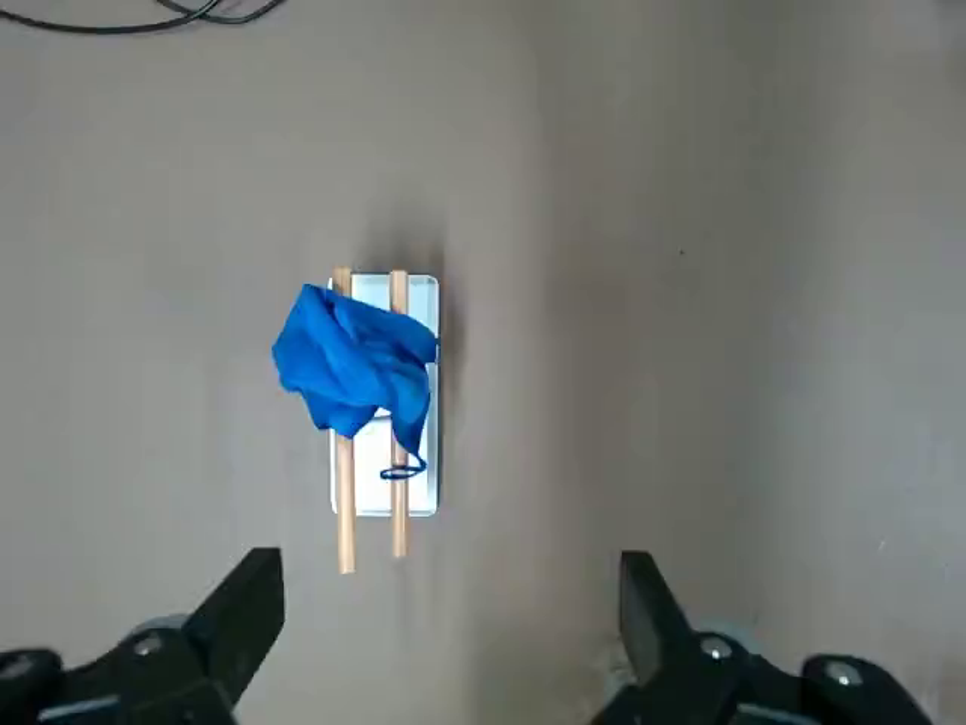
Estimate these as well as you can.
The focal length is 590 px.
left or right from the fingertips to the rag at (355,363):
left
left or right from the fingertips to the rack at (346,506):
left
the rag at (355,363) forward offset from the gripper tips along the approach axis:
25.1 centimetres
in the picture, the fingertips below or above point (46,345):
below
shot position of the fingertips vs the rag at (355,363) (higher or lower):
lower
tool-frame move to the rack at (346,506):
left: 11.0 centimetres, down: 10.0 centimetres, forward: 30.8 centimetres
